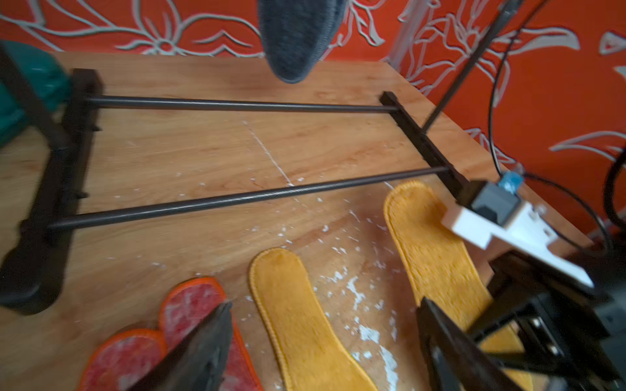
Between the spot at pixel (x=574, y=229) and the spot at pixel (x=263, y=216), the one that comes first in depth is the spot at pixel (x=263, y=216).
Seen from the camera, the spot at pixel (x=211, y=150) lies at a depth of 12.7 inches.
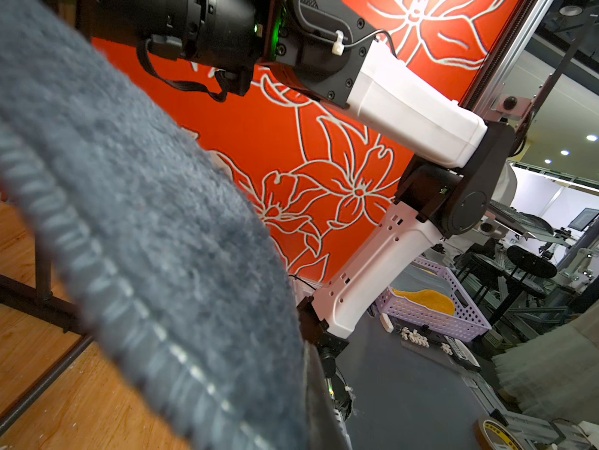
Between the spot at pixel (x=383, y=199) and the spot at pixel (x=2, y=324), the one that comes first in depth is the spot at pixel (x=2, y=324).
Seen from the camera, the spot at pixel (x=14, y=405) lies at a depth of 10.3 inches.
